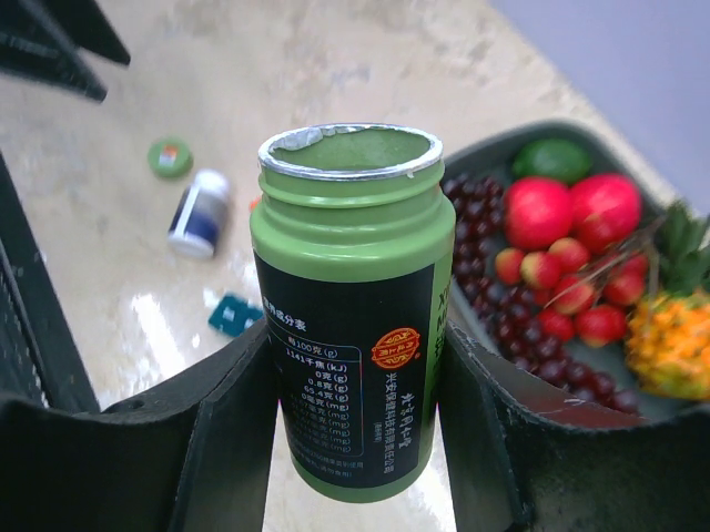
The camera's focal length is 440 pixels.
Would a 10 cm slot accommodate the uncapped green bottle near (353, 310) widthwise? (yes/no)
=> yes
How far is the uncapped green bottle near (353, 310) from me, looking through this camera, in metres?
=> Looks like 0.094 m.
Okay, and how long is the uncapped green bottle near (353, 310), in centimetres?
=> Roughly 10.4 cm at its longest.
